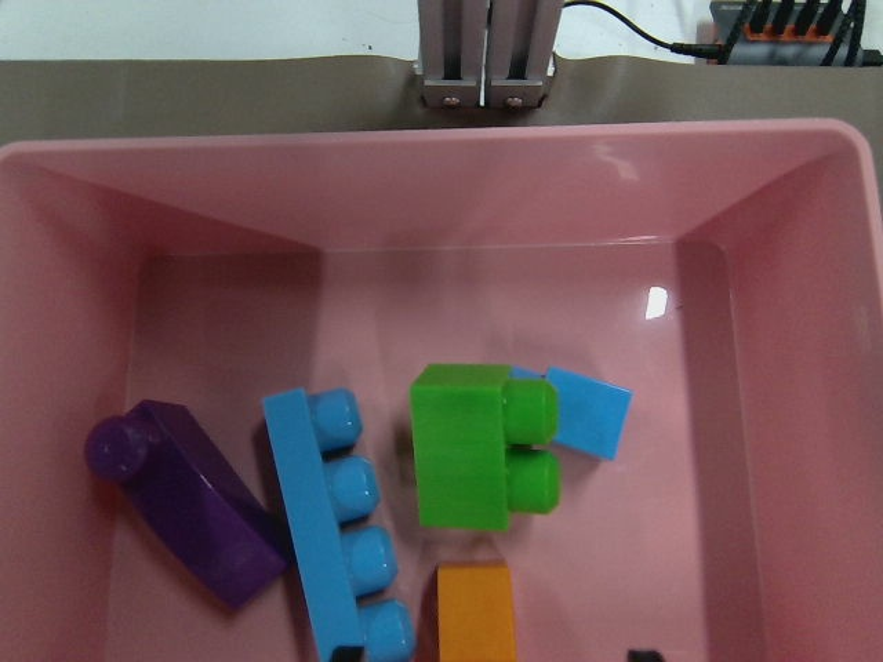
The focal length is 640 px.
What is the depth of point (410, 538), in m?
0.30
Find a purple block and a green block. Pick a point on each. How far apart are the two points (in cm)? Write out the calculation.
Purple block: at (155, 448), depth ~ 26.9 cm
Green block: at (479, 419), depth ~ 25.5 cm
Gap in the image plane ~ 13.7 cm
Depth gap = 26.9 - 25.5 = 1.4 cm
Straight-line distance = sqrt(gap in the image plane**2 + depth gap**2) = sqrt(13.7**2 + 1.4**2) = 13.8 cm
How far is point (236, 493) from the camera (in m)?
0.29
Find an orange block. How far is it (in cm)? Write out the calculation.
Position in the image: (476, 619)
Edge pixels: (439, 614), (512, 612)
Apparent size = sqrt((512 - 439)**2 + (614 - 612)**2) = 73 px
Actual size ~ 3.1 cm
Distance from the camera = focal length * actual size / apparent size = 640 * 3.1 / 73 = 27.2 cm
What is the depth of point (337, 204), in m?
0.28
